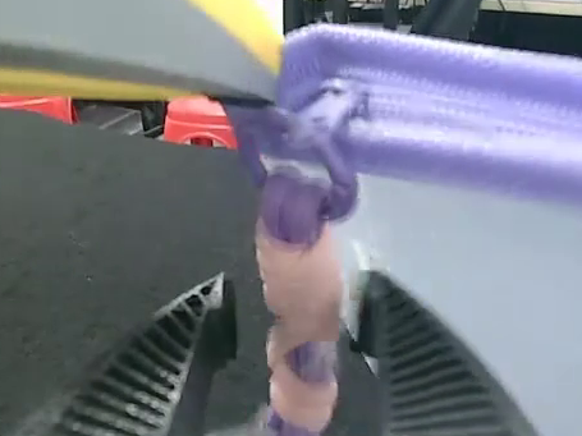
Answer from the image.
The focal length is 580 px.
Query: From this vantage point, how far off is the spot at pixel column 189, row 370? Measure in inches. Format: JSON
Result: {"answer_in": 4.0}
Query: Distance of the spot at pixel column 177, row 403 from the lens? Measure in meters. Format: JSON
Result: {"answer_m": 0.093}
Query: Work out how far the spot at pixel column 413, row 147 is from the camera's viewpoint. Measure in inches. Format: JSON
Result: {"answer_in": 4.3}
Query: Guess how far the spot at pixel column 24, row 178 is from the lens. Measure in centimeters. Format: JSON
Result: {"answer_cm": 45.7}
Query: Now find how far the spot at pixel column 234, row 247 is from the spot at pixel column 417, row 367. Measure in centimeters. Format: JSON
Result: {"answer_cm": 28.6}
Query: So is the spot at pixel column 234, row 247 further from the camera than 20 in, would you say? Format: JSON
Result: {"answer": false}
